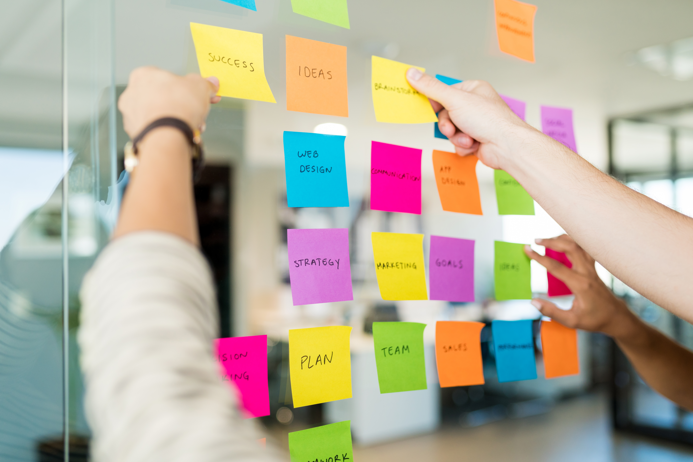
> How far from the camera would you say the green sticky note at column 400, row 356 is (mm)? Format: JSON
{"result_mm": 640}
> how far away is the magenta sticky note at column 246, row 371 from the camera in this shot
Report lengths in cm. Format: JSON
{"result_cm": 54.6}
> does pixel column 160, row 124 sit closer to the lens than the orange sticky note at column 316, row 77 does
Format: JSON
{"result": true}
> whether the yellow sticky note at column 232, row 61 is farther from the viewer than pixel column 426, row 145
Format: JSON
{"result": false}
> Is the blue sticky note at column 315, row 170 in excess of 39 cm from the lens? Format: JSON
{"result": true}
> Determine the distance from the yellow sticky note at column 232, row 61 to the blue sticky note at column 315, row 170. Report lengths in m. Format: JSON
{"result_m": 0.134}
